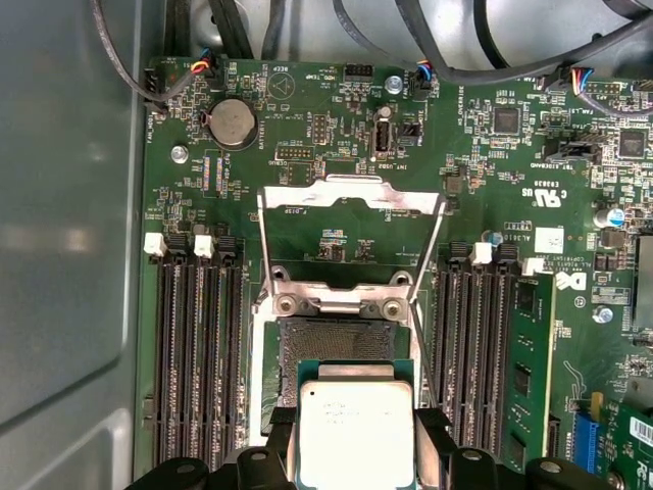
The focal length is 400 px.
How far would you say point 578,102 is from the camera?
0.594 feet

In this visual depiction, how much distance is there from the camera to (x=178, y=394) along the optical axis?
0.18 metres

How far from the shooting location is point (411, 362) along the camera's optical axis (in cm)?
14.3

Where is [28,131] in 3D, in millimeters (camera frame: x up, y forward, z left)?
(34, 113, 85)

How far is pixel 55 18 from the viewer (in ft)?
0.40

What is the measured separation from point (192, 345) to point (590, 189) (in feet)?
0.63

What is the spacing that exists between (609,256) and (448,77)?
0.11m

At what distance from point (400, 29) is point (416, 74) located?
0.143ft

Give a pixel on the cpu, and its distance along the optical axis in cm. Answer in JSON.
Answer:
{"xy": [355, 434], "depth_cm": 13.0}

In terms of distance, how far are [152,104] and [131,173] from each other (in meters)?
0.03

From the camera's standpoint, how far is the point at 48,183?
123mm

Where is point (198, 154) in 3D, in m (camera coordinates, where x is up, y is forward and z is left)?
(0.043, 0.181, 0.058)

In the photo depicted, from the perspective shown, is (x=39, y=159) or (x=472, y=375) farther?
(x=472, y=375)

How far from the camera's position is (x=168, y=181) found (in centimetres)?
18.1

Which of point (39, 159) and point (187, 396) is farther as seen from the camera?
point (187, 396)

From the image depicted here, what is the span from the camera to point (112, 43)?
5.70 inches

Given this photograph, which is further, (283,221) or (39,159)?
(283,221)

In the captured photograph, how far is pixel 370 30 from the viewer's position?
194mm
